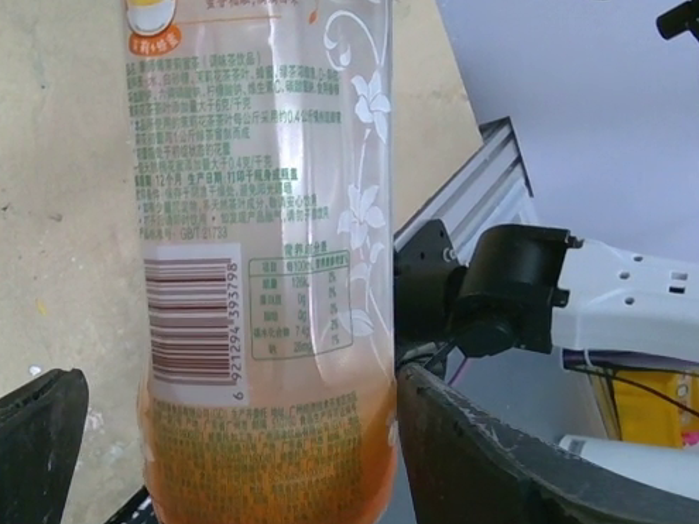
Is the spot at (276, 43) or the spot at (130, 194) the nearer one?
The spot at (276, 43).
Say which is nearer to the lens: the spot at (157, 387) or the spot at (671, 212).
The spot at (157, 387).
I want to know how far the spot at (48, 486) is from the spot at (276, 43). A rough figure will do.
10 centimeters.
